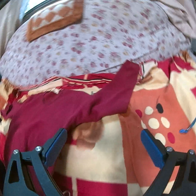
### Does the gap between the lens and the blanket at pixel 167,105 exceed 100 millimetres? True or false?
true

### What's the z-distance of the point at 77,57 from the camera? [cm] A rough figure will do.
about 42 centimetres

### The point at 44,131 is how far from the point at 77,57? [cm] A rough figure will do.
about 36 centimetres

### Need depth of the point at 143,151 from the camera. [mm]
about 171 millimetres

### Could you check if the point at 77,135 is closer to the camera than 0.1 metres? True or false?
false

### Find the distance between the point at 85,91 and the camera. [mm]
about 387 millimetres

